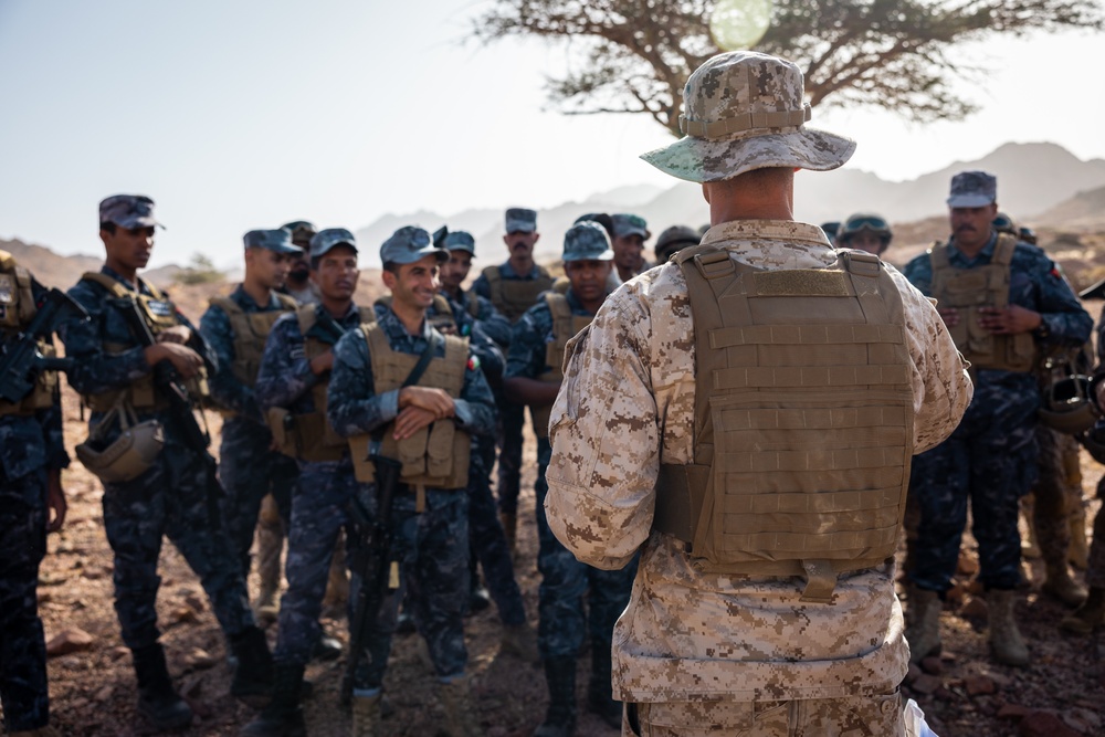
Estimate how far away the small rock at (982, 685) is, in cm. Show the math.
Edges: (964, 685), (996, 685)
True size ≈ 16.3 cm
Size in the image = 996 - 964 = 32 px
Focal length ≈ 750 px
Distance from the camera = focal length · true size / size in the image = 750 · 16.3 / 32 = 382.0 cm
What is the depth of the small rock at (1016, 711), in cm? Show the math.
Edges: (998, 710), (1031, 712)
True size ≈ 15.5 cm
Size in the image = √((1031 - 998)² + (712 - 710)²) = 33 px
Distance from the camera = focal length · true size / size in the image = 750 · 15.5 / 33 = 352.3 cm
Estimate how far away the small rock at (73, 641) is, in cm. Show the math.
Edges: (46, 649), (93, 638)
True size ≈ 28.8 cm
Size in the image = √((93 - 46)² + (649 - 638)²) = 48 px
Distance from the camera = focal length · true size / size in the image = 750 · 28.8 / 48 = 450.0 cm
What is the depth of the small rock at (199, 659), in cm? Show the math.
Edges: (181, 659), (216, 659)
True size ≈ 20.7 cm
Size in the image = 216 - 181 = 35 px
Distance from the camera = focal length · true size / size in the image = 750 · 20.7 / 35 = 443.6 cm
